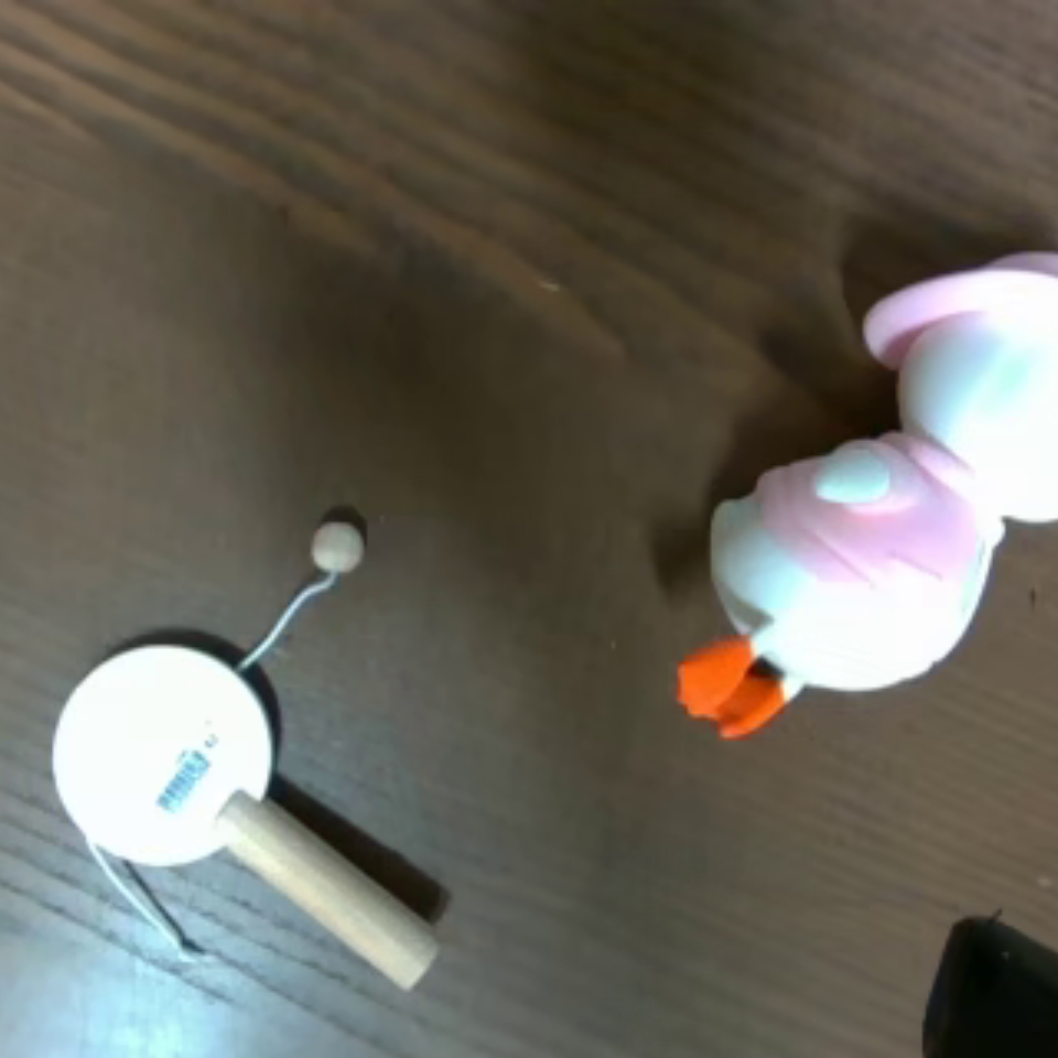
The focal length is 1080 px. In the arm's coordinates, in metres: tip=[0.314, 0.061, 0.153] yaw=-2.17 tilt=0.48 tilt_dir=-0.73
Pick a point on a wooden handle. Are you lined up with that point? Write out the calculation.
Wooden handle: pixel (279, 848)
Where the gripper would land: (349, 750)
Error right in the picture ~ -0.016 m
Error up in the picture ~ -0.021 m
Picture right, in the arm's axes = (cos(yaw), sin(yaw)) = (cos(-2.17), sin(-2.17)) = (-0.564, -0.826)
Picture up, in the arm's axes = (-sin(yaw), cos(yaw)) = (0.826, -0.564)
Move = error right * picture right + error up * picture up = -0.016 * (-0.564, -0.826) + (-0.021) * (0.826, -0.564) = (-0.008, 0.025) m
Target = tip + move = (0.314, 0.061) + (-0.008, 0.025) = (0.306, 0.086) m
Distance to move = sqrt((-0.008)**2 + 0.025**2) = 0.026 m
Lined up (within 0.02 m)? 0.026 >= 0.02, so no
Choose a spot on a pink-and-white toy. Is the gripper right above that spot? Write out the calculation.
Pink-and-white toy: pixel (1043, 378)
Where the gripper would land: (349, 750)
Error right in the picture ~ 0.137 m
Error up in the picture ~ 0.081 m
Picture right, in the arm's axes = (cos(yaw), sin(yaw)) = (cos(-2.17), sin(-2.17)) = (-0.564, -0.826)
Picture up, in the arm's axes = (-sin(yaw), cos(yaw)) = (0.826, -0.564)
Move = error right * picture right + error up * picture up = 0.137 * (-0.564, -0.826) + 0.081 * (0.826, -0.564) = (-0.010, -0.159) m
Target = tip + move = (0.314, 0.061) + (-0.010, -0.159) = (0.304, -0.098) m
Distance to move = sqrt((-0.010)**2 + (-0.159)**2) = 0.159 m
Lined up (within 0.02 m)? 0.159 >= 0.02, so no
